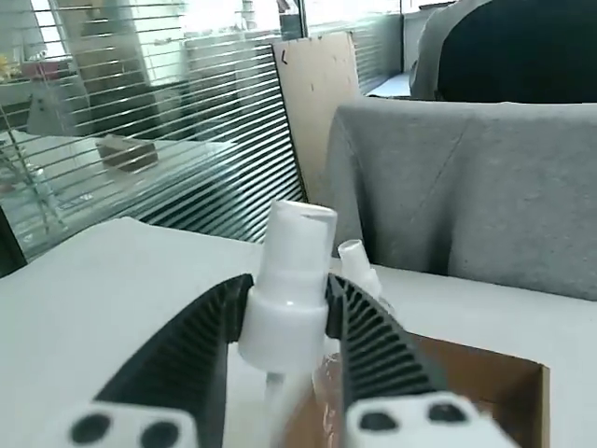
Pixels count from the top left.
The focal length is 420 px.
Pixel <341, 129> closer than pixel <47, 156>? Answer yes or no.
yes

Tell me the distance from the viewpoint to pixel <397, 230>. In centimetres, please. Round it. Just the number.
55

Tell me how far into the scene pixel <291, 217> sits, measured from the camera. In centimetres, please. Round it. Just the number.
12

